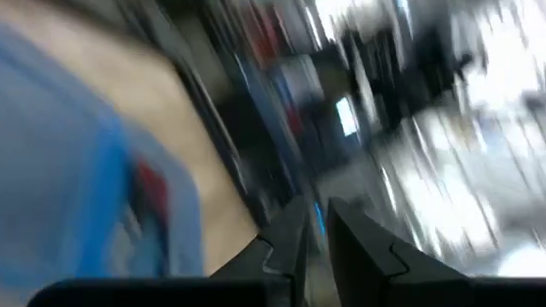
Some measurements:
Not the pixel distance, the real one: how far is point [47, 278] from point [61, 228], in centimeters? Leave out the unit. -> 4
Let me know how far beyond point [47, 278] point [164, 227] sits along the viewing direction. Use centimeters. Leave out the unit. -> 13
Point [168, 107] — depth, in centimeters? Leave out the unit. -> 46
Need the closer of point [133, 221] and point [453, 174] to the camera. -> point [133, 221]
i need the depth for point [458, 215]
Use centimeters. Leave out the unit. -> 229
